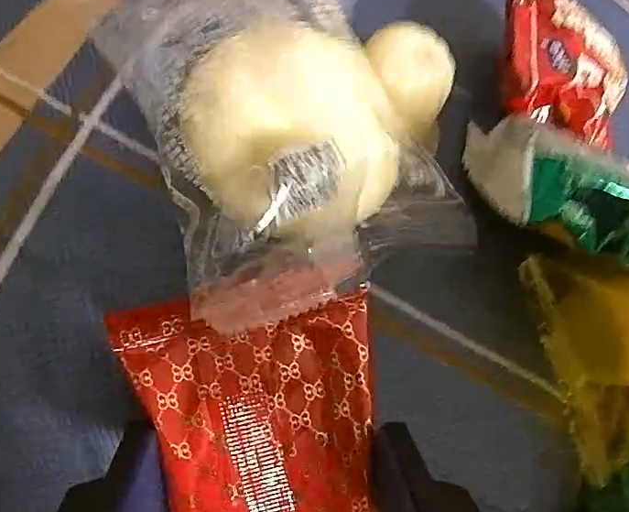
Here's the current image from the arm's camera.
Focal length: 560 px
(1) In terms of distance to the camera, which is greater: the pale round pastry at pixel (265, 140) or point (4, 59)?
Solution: point (4, 59)
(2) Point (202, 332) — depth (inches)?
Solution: 5.3 in
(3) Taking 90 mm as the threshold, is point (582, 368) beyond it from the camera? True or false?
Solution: true
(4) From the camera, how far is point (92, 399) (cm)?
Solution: 14.6 cm
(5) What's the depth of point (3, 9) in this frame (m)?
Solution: 0.169 m
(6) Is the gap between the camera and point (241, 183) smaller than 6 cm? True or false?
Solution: false
